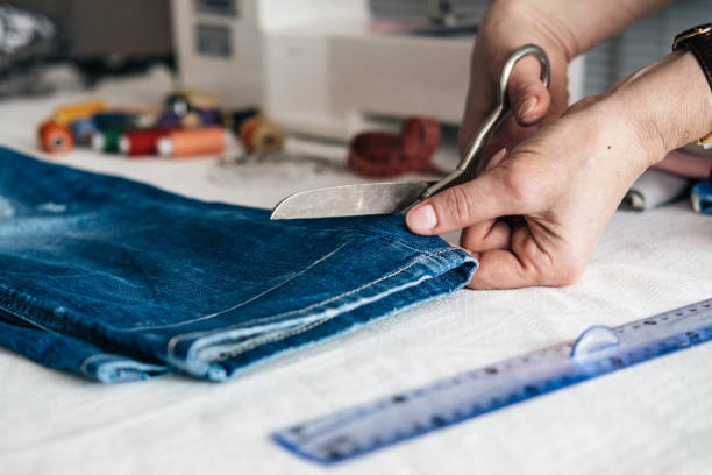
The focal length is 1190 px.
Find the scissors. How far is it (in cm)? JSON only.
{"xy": [410, 189], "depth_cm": 64.5}
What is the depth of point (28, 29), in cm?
130.5
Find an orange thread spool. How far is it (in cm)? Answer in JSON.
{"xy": [193, 142], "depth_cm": 101.0}
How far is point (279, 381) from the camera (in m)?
0.545
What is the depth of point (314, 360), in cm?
56.1
